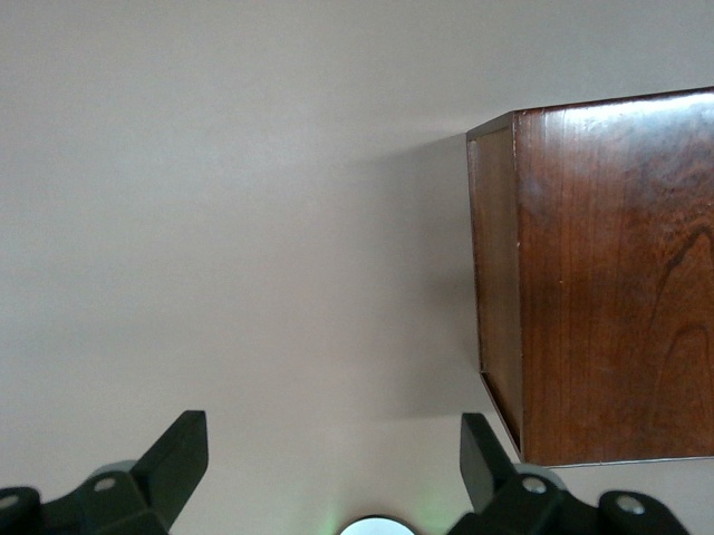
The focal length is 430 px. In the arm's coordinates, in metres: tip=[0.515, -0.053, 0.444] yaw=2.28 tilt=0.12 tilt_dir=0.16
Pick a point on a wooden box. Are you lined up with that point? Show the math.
Wooden box: at (591, 192)
Going straight down, the gripper lands at: (372, 256)
Error right in the image: about 0.196 m
Error up in the image: about 0.086 m
Image right, in the arm's axes = (cos(yaw), sin(yaw)) = (cos(2.28), sin(2.28)) = (-0.651, 0.759)
Image up, in the arm's axes = (-sin(yaw), cos(yaw)) = (-0.759, -0.651)
Move = error right * image right + error up * image up = 0.196 * (-0.651, 0.759) + 0.086 * (-0.759, -0.651) = (-0.193, 0.093) m
New position = tip + move = (0.515, -0.053) + (-0.193, 0.093) = (0.322, 0.040) m
Distance to move = sqrt((-0.193)^2 + 0.093^2) = 0.214 m
Lined up (within 0.02 m)? 0.214 >= 0.02, so no
